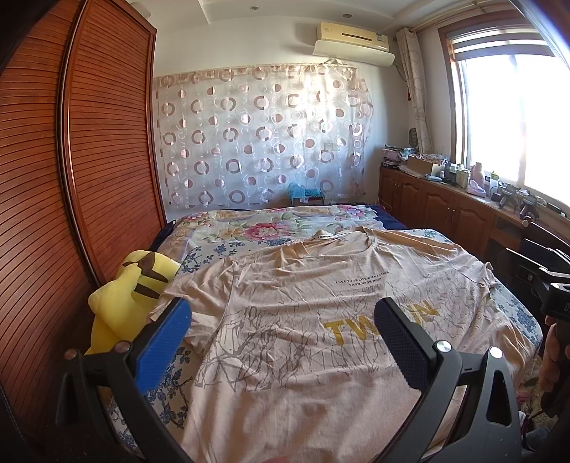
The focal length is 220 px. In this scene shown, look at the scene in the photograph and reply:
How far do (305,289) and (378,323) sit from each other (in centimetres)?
25.5

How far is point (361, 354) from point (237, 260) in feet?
0.971

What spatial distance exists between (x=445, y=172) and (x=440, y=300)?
5.967 ft

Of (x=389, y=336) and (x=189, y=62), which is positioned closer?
(x=389, y=336)

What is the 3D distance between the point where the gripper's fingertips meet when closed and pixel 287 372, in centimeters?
14.3

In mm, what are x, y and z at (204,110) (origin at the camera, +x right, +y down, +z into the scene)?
(-753, -1202, 1747)

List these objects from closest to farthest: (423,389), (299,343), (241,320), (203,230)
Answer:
(423,389) < (299,343) < (241,320) < (203,230)

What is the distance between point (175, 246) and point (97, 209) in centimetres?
45.0

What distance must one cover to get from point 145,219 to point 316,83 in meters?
1.918

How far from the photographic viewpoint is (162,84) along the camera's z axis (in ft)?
5.067

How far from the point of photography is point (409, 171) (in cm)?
171.8

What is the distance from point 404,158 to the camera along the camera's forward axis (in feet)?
5.858

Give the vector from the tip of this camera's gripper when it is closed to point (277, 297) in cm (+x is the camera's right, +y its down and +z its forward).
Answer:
(-0.9, 6.0, 20.5)

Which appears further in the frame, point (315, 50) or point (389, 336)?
point (315, 50)

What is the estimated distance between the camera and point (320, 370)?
0.209 meters

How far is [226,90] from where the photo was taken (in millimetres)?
1697

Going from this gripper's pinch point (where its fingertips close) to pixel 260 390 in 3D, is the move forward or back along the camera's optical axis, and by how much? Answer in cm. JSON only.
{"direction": "forward", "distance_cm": 5.9}

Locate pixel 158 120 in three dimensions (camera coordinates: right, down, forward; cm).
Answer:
(-123.7, -115.2, 169.7)

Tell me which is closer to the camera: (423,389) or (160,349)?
(423,389)

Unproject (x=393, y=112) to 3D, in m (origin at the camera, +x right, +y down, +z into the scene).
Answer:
(1.237, -1.393, 1.945)

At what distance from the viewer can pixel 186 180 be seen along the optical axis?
1.997 m

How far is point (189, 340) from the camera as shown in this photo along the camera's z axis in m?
0.242

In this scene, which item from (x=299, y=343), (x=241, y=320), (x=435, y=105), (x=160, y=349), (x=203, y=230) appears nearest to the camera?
(x=160, y=349)

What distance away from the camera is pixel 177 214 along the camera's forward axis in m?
2.117

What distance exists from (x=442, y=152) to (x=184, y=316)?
236.3 cm

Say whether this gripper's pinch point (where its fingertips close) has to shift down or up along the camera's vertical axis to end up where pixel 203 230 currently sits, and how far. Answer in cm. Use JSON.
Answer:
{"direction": "up", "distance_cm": 7.2}

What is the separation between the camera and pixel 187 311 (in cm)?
10.2
